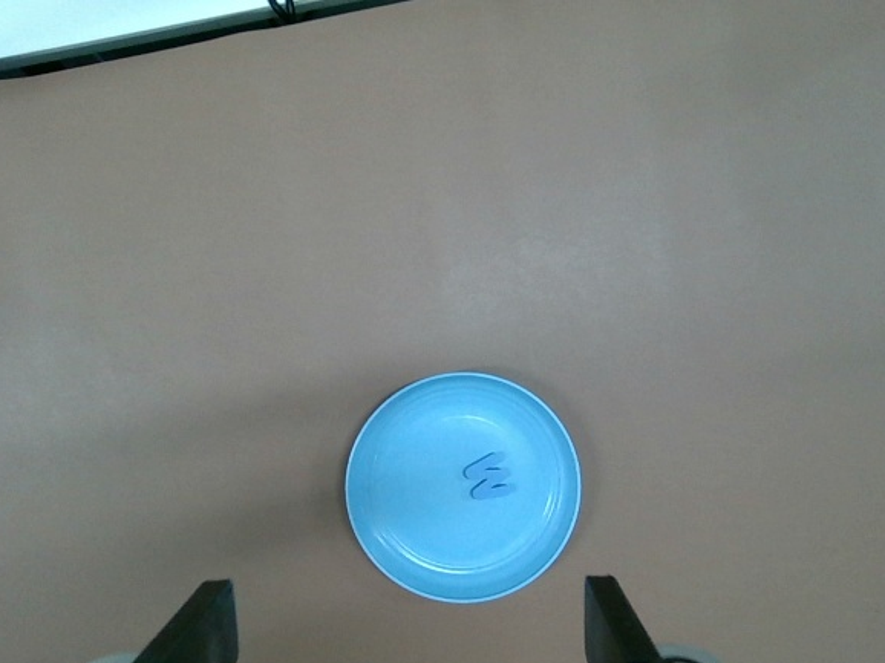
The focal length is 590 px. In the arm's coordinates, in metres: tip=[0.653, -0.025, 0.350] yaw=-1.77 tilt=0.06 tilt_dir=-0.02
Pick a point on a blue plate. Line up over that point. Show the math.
Blue plate: at (386, 536)
Spot straight below the gripper: (438, 417)
Offset right in the image ≈ -0.046 m
Offset up in the image ≈ -0.103 m
Image right, in the arm's axes = (cos(yaw), sin(yaw)) = (cos(-1.77), sin(-1.77)) = (-0.198, -0.980)
Image up, in the arm's axes = (-sin(yaw), cos(yaw)) = (0.980, -0.198)
Move = offset right × image right + offset up × image up = -0.046 × (-0.198, -0.980) + (-0.103) × (0.980, -0.198) = (-0.092, 0.065) m
Target = tip + move = (0.653, -0.025) + (-0.092, 0.065) = (0.561, 0.040) m
Distance to move = √((-0.092)² + 0.065²) = 0.113 m
Lined up before the move (within 0.02 m)? 0.113 ≥ 0.02, so no
